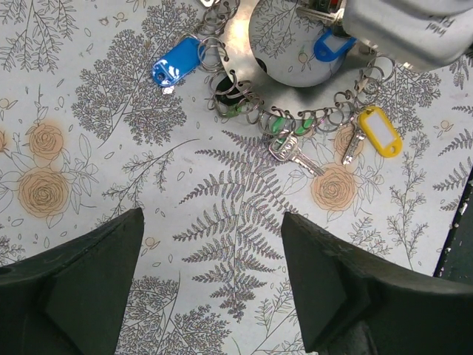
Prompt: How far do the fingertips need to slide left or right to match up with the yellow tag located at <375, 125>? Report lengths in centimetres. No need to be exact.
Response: Right 14 centimetres.

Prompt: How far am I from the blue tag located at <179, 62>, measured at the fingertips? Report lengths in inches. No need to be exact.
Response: About 6 inches.

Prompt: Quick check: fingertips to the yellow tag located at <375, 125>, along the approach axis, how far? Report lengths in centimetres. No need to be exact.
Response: About 13 centimetres.

